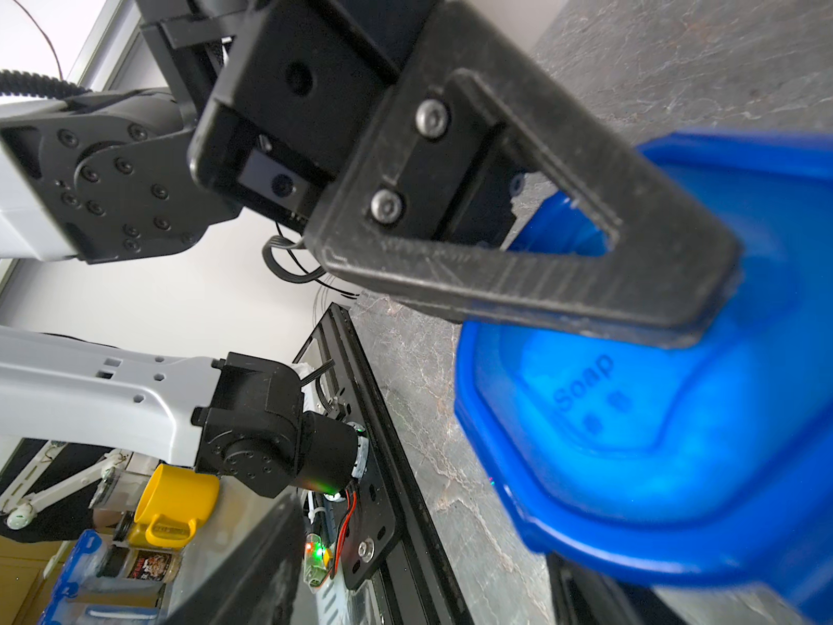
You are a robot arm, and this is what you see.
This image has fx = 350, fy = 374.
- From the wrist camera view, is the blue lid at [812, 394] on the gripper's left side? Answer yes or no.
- no
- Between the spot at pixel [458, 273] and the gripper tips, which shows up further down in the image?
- In the image, the gripper tips appear further down.
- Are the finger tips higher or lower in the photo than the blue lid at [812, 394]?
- The finger tips are lower in the photo.
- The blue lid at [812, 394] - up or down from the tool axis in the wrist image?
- Needs to go up.
